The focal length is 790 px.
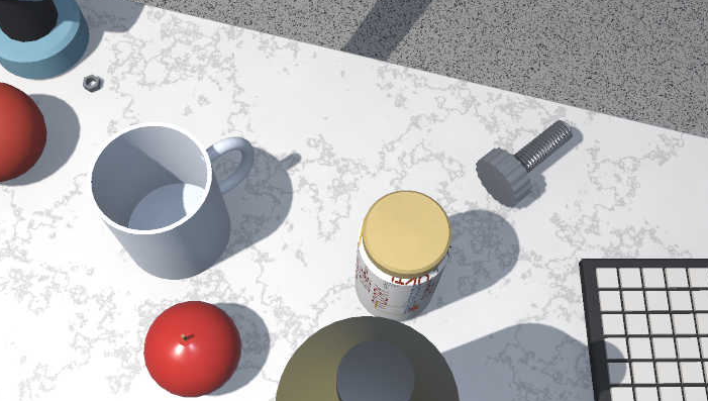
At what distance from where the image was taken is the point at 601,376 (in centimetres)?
59.8

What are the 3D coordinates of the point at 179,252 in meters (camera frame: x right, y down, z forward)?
(-0.127, 0.038, 0.580)

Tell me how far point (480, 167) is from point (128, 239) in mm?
284

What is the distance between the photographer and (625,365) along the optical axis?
1.964 feet

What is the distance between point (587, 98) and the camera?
144.1 cm

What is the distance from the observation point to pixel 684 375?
0.596 m

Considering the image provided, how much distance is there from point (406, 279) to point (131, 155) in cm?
23.0

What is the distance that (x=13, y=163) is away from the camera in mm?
621

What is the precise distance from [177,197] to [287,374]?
31.9cm

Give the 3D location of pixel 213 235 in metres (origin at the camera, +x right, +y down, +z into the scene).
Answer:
(-0.106, 0.027, 0.601)

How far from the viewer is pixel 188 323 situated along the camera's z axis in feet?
1.831

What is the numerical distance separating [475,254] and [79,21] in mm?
391

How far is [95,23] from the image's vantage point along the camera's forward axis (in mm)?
725

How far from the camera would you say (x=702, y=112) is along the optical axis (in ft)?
4.709

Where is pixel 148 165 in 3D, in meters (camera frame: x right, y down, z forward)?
(-0.159, -0.027, 0.621)

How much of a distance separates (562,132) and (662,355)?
196mm

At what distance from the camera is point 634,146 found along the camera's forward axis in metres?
0.689
